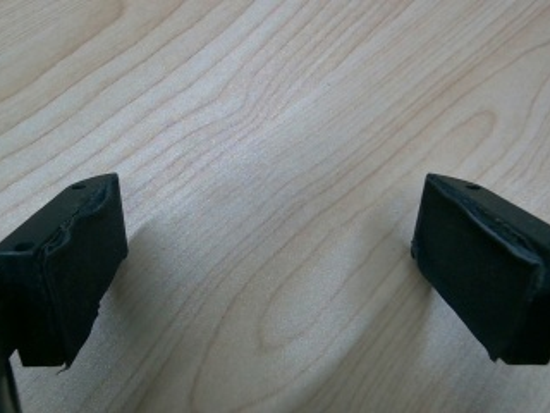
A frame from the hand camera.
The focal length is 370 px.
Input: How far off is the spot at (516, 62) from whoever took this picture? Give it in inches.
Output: 5.5 in
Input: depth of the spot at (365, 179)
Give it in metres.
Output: 0.115 m
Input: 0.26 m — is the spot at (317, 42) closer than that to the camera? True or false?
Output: True
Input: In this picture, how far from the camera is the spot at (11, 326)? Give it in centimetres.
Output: 5.9 cm
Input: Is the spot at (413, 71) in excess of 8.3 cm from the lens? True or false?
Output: True
